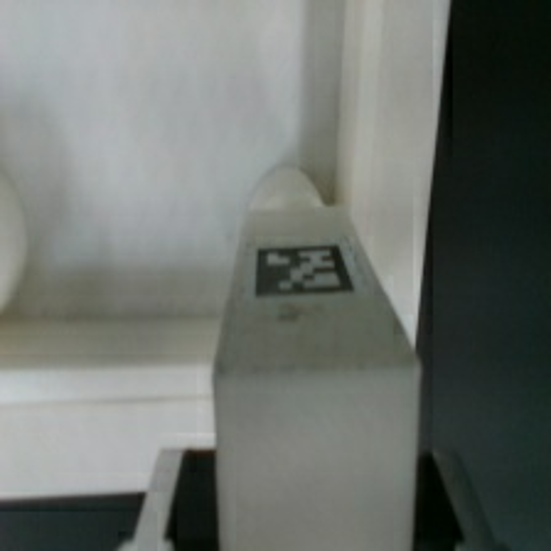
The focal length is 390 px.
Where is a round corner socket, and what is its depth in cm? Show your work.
Location: (279, 188)
Edge pixels: (255, 190), (314, 187)
Apparent size = √((314 - 255)² + (190 - 187)²) = 59 px
Physical size ≈ 2.3 cm
Distance = focal length × physical size / apparent size = 390 × 2.3 / 59 = 15.2 cm
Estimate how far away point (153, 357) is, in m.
0.141
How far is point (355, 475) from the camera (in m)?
0.063
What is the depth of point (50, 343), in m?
0.146
